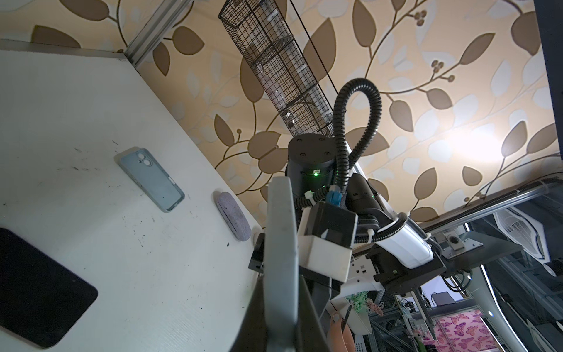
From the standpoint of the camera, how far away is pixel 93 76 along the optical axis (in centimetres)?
45.7

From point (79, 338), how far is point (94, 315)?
1.02 inches

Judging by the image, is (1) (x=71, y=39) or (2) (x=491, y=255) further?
(2) (x=491, y=255)

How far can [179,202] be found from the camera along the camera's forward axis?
49.6 cm

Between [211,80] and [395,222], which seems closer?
[395,222]

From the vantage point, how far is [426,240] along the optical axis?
0.386m

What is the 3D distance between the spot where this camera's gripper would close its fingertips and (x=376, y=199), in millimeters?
257

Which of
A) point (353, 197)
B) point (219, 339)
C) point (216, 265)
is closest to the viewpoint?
point (353, 197)

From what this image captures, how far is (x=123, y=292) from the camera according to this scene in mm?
326

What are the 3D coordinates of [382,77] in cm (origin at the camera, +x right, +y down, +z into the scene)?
(29.4, -26.8, 56.7)

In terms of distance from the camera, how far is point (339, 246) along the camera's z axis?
0.134 metres

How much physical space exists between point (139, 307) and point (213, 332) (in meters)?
0.167

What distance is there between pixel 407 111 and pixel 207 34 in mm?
639

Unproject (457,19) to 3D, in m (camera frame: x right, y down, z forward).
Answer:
(0.449, -0.372, 0.497)

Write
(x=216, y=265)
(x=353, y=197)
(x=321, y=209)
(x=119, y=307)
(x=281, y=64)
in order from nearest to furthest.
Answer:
(x=321, y=209) < (x=353, y=197) < (x=119, y=307) < (x=216, y=265) < (x=281, y=64)

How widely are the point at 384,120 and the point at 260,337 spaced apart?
2.218ft

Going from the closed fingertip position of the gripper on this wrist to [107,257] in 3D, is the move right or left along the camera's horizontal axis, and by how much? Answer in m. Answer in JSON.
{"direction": "left", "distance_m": 0.292}

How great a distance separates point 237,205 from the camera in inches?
25.12

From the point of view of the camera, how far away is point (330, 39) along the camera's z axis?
547 millimetres

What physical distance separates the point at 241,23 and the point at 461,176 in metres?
0.812

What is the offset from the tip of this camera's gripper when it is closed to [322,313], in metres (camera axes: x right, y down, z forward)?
(0.039, 0.067, 0.086)

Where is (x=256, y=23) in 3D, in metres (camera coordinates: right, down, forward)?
(-0.065, -0.384, 0.525)

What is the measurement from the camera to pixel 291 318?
0.063 metres

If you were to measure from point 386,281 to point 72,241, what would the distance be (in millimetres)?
572

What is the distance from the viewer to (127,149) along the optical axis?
0.449 m

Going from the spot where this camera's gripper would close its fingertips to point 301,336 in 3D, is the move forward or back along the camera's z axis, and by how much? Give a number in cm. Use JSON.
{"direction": "back", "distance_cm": 3.3}

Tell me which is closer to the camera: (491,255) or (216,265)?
(216,265)
